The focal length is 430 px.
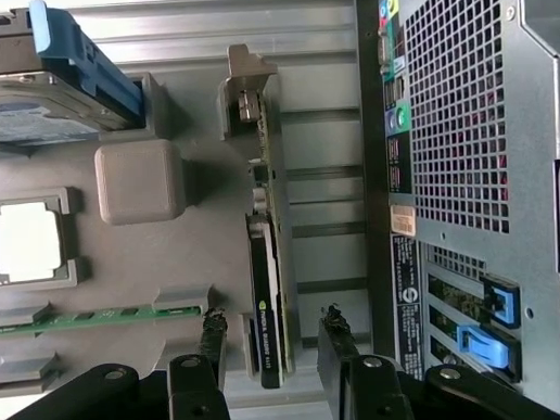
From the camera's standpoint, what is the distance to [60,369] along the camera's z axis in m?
0.286

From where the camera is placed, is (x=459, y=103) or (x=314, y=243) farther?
(x=314, y=243)

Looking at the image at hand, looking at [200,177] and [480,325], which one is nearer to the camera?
[480,325]

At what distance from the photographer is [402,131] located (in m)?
0.259

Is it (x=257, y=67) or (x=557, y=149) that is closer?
(x=557, y=149)

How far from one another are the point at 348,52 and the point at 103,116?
0.174 metres

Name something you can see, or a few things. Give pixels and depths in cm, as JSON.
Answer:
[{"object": "silver end bracket", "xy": [246, 97], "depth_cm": 20.8}]

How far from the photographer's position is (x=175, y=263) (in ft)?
0.953

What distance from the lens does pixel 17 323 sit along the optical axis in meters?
0.258

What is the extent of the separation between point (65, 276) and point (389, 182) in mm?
219

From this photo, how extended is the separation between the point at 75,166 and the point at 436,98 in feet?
0.741

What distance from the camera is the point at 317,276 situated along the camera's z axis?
30.5 centimetres

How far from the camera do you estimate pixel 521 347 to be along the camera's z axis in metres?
0.161

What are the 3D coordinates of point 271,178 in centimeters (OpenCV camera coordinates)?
(-0.4, -1.6, 21.5)

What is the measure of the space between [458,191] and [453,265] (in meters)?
0.044

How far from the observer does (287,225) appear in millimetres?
296

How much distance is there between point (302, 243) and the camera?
0.303 m

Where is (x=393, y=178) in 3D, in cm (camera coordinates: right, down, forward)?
(7.2, -2.0, 27.7)
